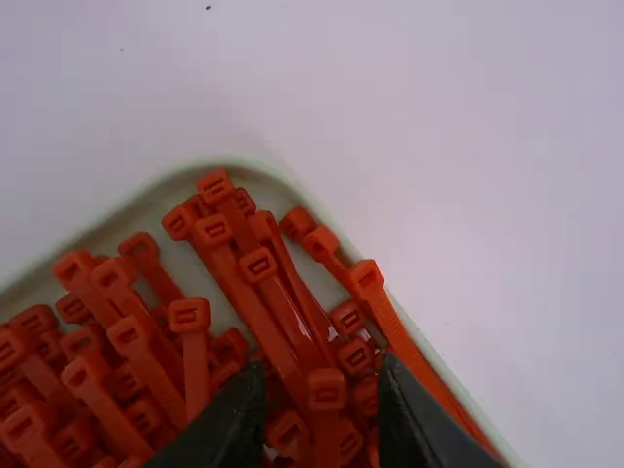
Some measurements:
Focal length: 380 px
is the surface at column 203, row 388 nearer to camera compared to the surface at column 219, row 133
(Y/N)
Answer: Y
is the surface at column 264, row 372 nearer to camera compared to the surface at column 457, row 109
(Y/N)
Answer: Y
is the surface at column 524, row 264 nearer to camera compared to the surface at column 117, row 292
(Y/N)
Answer: N
Looking at this photo, what's the depth of the surface at column 547, row 300 (mm)? Leave out the unit.
Answer: 126
How far is it from the surface at column 117, row 292 over to the surface at column 547, row 300 (mm)? Leave out the unit.
Answer: 133
Please determine how far apart the surface at column 219, row 133 and the surface at column 264, row 372 are. I need it in mm. Leave out the unit.
Answer: 79
If I drew a straight line from the surface at column 457, row 109 to the surface at column 203, row 388, how long would it be (mm)? Leave out the unit.
Answer: 122
